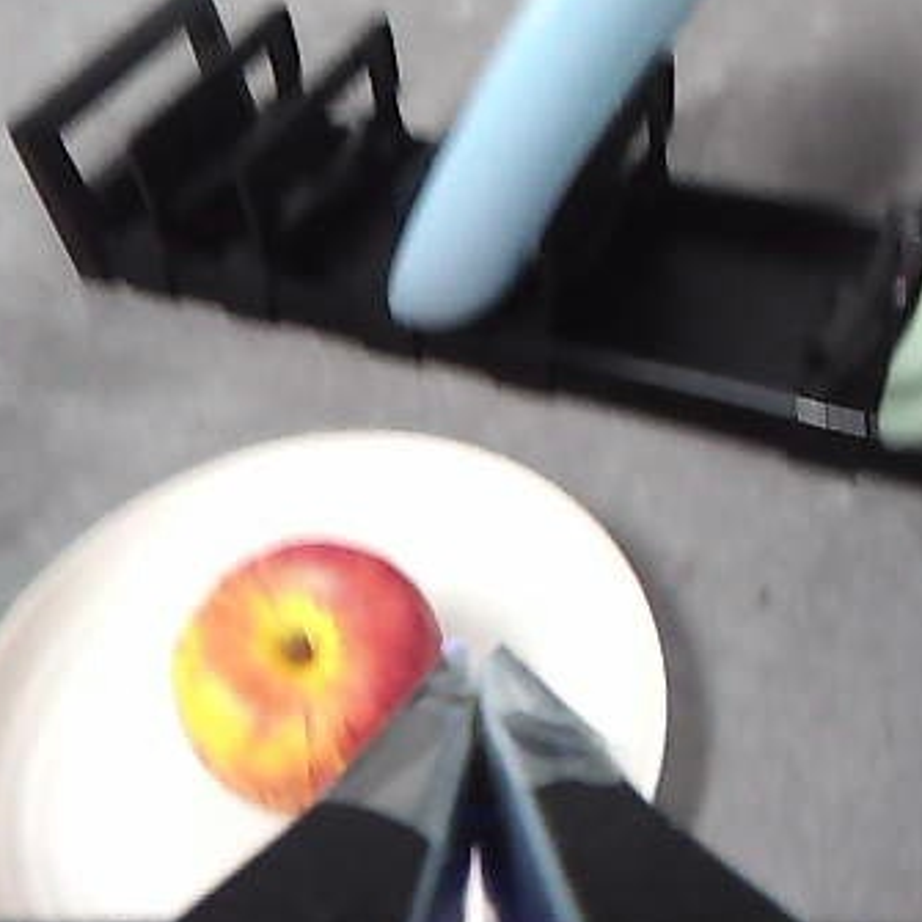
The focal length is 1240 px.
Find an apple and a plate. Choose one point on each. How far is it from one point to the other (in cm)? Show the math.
Apple: at (312, 642), depth ≈ 30.6 cm
Plate: at (81, 810), depth ≈ 34.6 cm
Gap in the image plane ≈ 8.7 cm
Depth gap = 34.6 - 30.6 = 4.0 cm
Total distance = √(gap in the image plane² + depth gap²) = √(8.7² + 4.0²) = 9.6 cm
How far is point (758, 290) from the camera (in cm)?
45.6
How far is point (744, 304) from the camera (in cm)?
45.1
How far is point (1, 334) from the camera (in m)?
0.51
